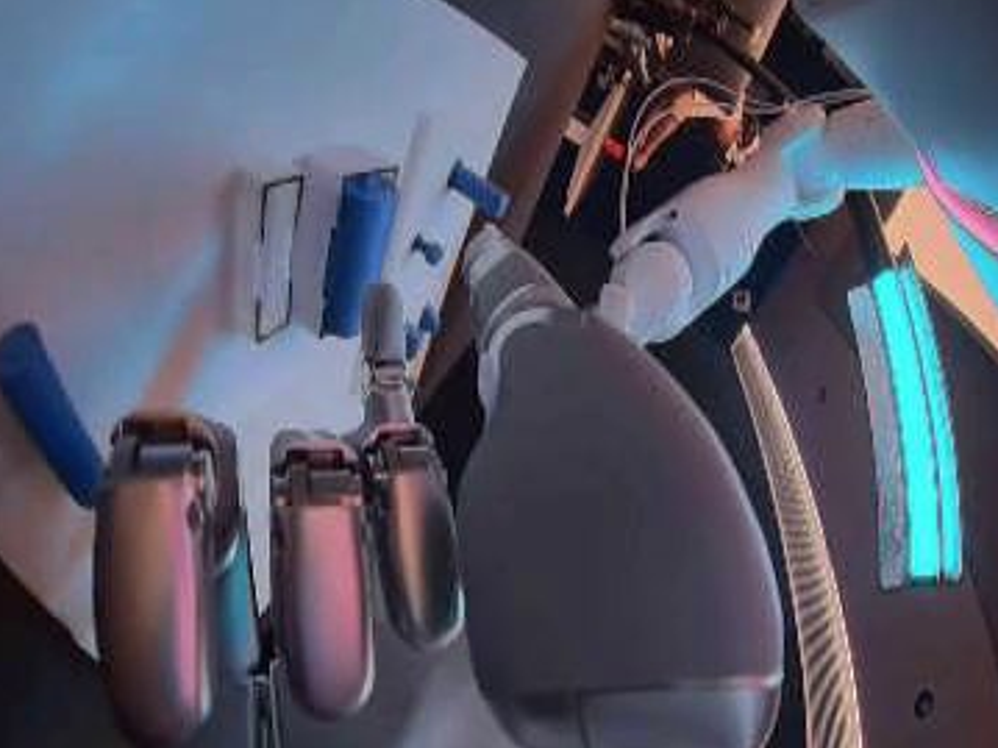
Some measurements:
Prompt: What's the actual width across the blue cylinder at pixel (365, 215) (millimetres)? Just the number.
Response: 23

